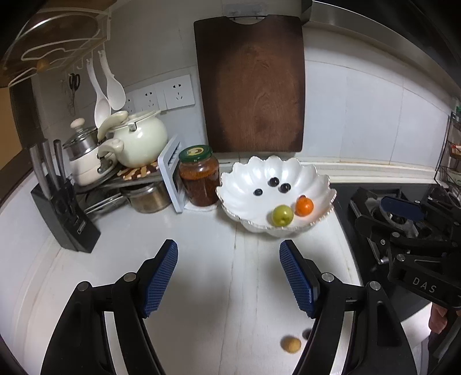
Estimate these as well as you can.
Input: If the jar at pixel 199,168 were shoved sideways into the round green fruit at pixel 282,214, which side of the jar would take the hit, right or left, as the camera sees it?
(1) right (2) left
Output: 1
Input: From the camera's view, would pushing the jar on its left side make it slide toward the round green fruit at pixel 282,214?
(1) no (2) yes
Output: 2
